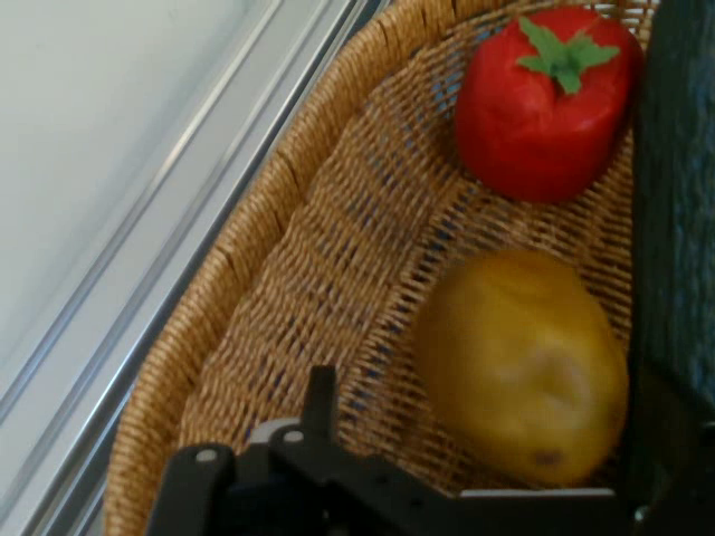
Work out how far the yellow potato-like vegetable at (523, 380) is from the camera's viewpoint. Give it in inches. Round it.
8in

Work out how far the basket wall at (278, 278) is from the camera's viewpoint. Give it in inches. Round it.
10in

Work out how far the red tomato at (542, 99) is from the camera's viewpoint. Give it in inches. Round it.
10in

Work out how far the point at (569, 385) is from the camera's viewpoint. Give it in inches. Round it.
8in

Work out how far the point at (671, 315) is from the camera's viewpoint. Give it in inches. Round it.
9in

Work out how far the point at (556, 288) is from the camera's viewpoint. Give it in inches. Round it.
9in

